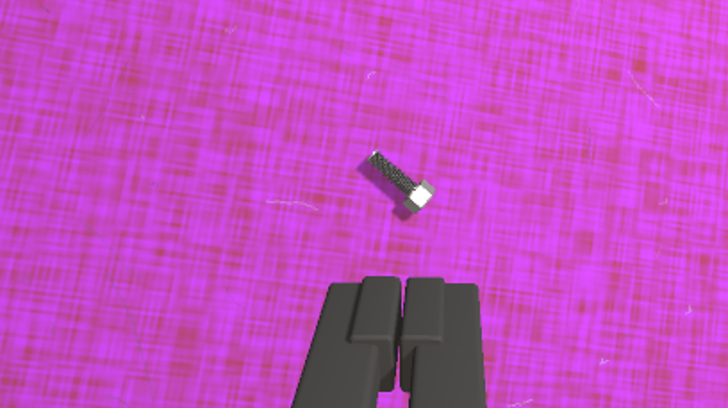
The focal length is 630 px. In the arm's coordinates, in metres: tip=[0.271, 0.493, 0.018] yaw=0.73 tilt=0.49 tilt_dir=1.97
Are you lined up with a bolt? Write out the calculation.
Bolt: at (404, 184)
Going straight down, the gripper lands at: (377, 258)
Offset right in the image ≈ 0.009 m
Offset up in the image ≈ 0.025 m
Image right, in the arm's axes = (cos(yaw), sin(yaw)) = (cos(0.73), sin(0.73)) = (0.745, 0.667)
Image up, in the arm's axes = (-sin(yaw), cos(yaw)) = (-0.667, 0.745)
Move = offset right × image right + offset up × image up = 0.009 × (0.745, 0.667) + 0.025 × (-0.667, 0.745) = (-0.010, 0.025) m
New position = tip + move = (0.271, 0.493) + (-0.010, 0.025) = (0.261, 0.518) m
Distance to move = √((-0.010)² + 0.025²) = 0.027 m
Lined up (within 0.02 m)? 0.027 ≥ 0.02, so no
